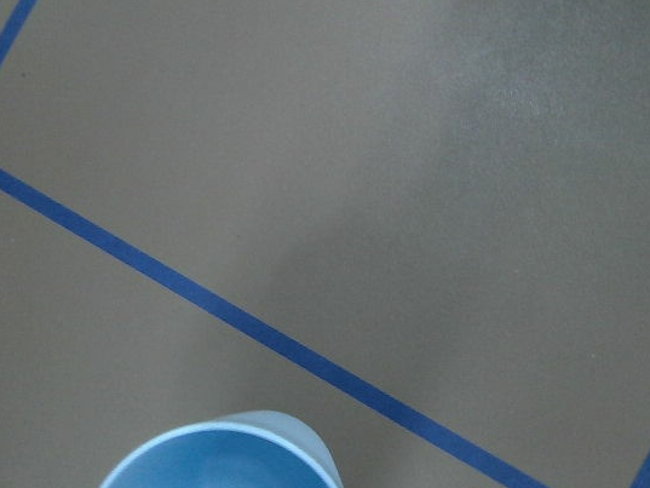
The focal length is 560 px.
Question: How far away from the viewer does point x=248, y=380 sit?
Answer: 28.1 centimetres.

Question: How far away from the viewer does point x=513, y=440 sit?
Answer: 26.7 centimetres.

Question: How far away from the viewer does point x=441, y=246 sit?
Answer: 27.8 centimetres.

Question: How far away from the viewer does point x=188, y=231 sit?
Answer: 29.1 centimetres.

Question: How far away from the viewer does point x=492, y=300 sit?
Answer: 27.3 centimetres.

